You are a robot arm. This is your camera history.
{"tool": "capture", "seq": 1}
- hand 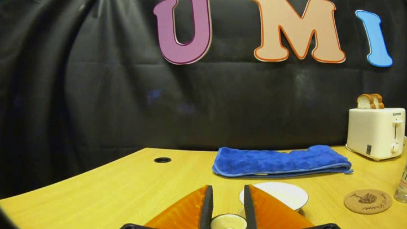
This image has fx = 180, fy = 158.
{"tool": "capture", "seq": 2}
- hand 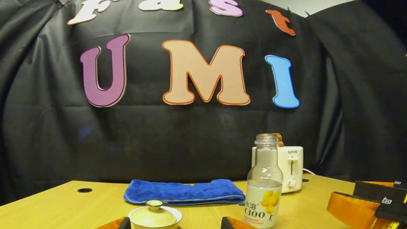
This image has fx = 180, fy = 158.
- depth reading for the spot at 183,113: 63.5 centimeters.
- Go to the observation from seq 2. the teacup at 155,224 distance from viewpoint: 18.3 centimeters.
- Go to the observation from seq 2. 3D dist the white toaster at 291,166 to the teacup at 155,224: 41.7 centimeters.
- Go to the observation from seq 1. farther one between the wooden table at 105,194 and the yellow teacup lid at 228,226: The wooden table.
